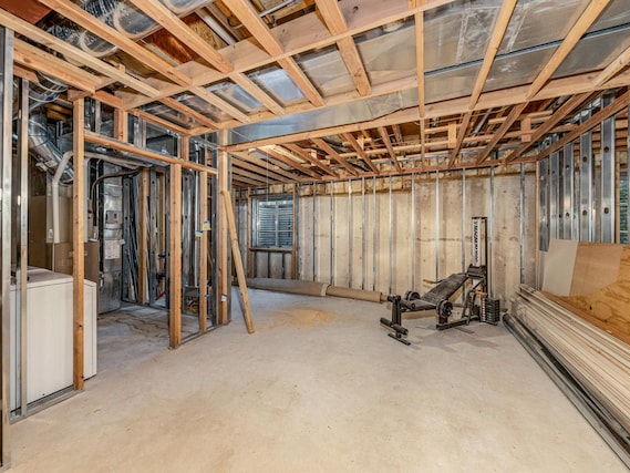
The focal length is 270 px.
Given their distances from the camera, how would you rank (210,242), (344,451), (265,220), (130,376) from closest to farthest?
(344,451) → (130,376) → (210,242) → (265,220)

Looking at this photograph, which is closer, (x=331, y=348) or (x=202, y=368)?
(x=202, y=368)

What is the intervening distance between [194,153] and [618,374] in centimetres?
461

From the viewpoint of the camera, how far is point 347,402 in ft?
7.23

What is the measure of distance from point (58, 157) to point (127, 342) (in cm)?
242

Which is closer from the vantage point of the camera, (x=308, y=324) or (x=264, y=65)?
(x=264, y=65)

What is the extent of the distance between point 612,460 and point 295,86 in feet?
11.1

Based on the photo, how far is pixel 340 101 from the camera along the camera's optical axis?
2.54 m

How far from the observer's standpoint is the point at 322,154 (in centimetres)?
497

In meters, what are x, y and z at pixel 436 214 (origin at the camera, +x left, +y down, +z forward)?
(-2.29, -0.42, 5.32)

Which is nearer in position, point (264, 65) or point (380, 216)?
point (264, 65)

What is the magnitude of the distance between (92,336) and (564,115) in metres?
5.19

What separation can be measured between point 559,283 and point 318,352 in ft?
10.9

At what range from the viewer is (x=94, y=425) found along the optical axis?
1.83 m

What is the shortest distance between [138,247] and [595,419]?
6087 millimetres

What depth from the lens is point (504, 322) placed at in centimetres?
428

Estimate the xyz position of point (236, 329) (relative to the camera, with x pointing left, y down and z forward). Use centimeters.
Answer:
(113, 131, 380)

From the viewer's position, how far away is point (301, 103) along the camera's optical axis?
8.84ft

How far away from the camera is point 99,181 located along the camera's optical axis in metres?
4.23

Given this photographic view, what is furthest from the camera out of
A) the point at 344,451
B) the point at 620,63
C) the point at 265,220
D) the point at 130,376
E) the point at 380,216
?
the point at 265,220

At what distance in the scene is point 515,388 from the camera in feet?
8.25

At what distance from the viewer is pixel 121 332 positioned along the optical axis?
354cm

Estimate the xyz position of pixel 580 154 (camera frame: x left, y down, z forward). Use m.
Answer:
(-3.23, -1.00, 3.52)
